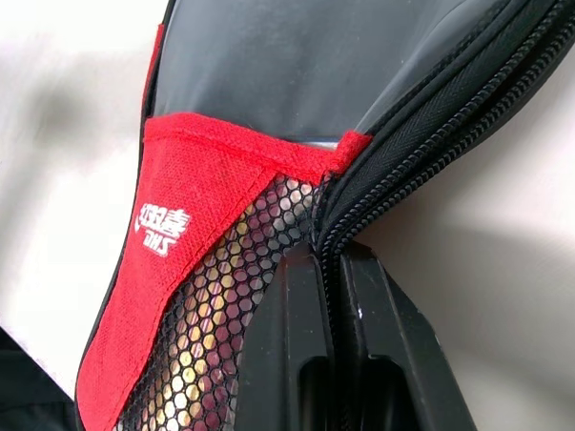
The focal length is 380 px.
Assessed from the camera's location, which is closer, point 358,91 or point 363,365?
point 363,365

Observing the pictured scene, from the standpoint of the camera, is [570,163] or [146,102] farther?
[146,102]

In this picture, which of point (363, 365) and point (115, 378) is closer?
point (363, 365)

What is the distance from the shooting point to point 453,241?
10.1 cm

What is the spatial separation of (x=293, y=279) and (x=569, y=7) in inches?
2.87

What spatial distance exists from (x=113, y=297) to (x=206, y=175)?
0.239 ft

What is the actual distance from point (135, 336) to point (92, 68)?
8.24 inches

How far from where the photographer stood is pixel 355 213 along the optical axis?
0.267ft

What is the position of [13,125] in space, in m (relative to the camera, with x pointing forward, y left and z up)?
(0.306, 0.224, 0.074)

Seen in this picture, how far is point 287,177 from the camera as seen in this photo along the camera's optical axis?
4.09 inches

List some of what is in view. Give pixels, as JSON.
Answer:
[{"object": "mesh pocket", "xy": [224, 324]}]

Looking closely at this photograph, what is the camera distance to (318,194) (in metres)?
0.094

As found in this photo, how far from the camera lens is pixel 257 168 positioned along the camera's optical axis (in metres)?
0.110

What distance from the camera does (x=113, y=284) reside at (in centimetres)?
17.2

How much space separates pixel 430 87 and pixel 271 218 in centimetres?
5.1

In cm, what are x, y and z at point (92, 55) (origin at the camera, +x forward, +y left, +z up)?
(25.8, 13.4, 11.0)

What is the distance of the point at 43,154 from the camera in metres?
0.269

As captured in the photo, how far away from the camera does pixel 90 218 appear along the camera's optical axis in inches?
8.70
